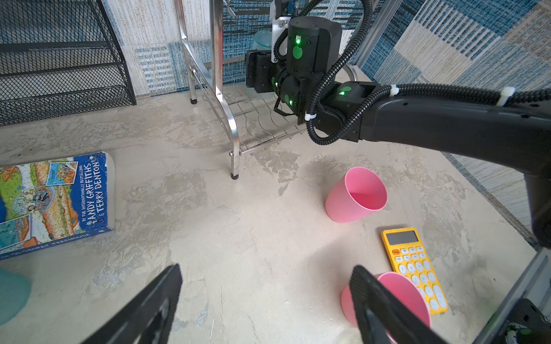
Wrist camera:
Measured from the camera, the spot at pixel 330,205 is 39.1 centimetres away.
Looking through the camera, the spot at pixel 400,113 is about 21.9 centimetres away.
The spot at pixel 269,246 and the spot at pixel 416,255 are 29.8 centimetres apart.
Looking through the camera, the spot at pixel 269,246 is about 35.6 centimetres away.
